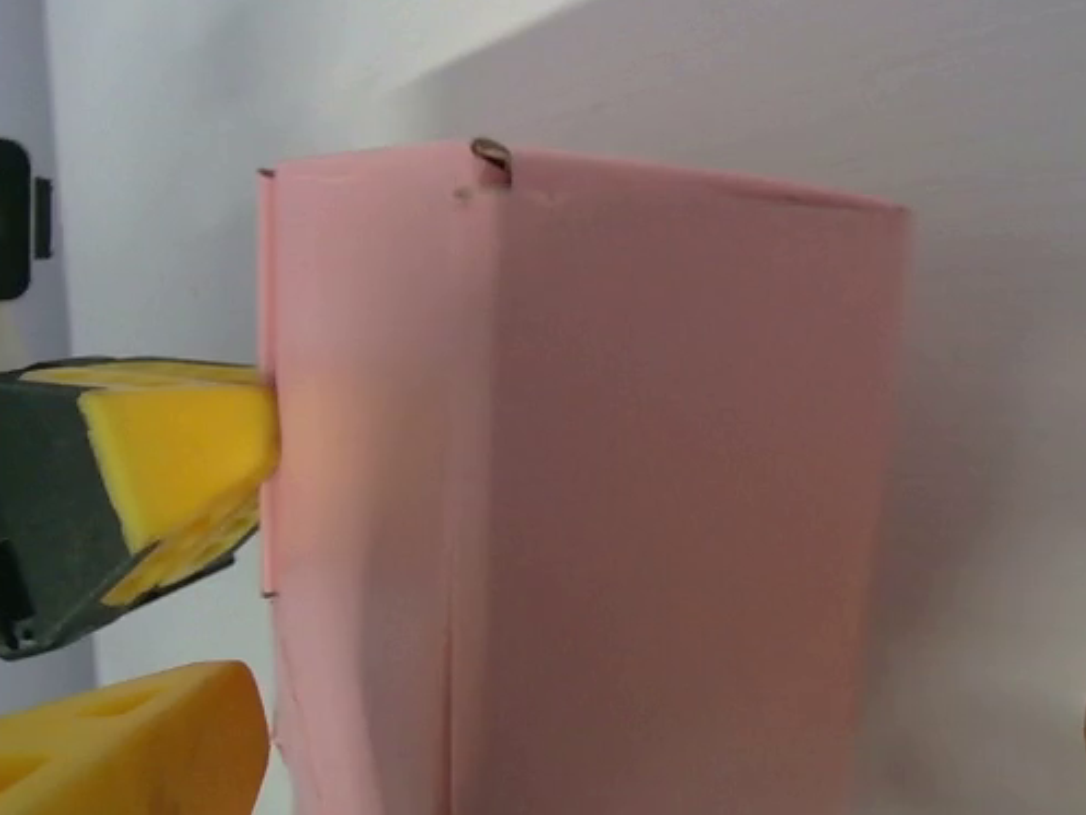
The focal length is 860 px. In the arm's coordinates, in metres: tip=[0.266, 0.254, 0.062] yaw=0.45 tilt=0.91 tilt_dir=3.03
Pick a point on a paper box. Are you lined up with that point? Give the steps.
Paper box: at (621, 512)
Where the gripper would land if it went straight down: (896, 618)
Offset right in the picture ≈ 0.012 m (as if seen from straight overhead; perspective puts the point's pixel left of the landing spot)
Offset up in the picture ≈ 0.024 m
Picture right, in the arm's axes = (cos(yaw), sin(yaw)) = (cos(0.45), sin(0.45)) = (0.900, 0.435)
Picture up, in the arm's axes = (-sin(yaw), cos(yaw)) = (-0.435, 0.900)
Move = offset right * picture right + offset up * picture up = 0.012 * (0.900, 0.435) + 0.024 * (-0.435, 0.900) = (0.000, 0.027) m
Goal = tip + move = (0.266, 0.254) + (0.000, 0.027) = (0.266, 0.281) m
Distance to move = sqrt(0.000^2 + 0.027^2) = 0.027 m
Lined up (within 0.02 m)? 0.027 >= 0.02, so no
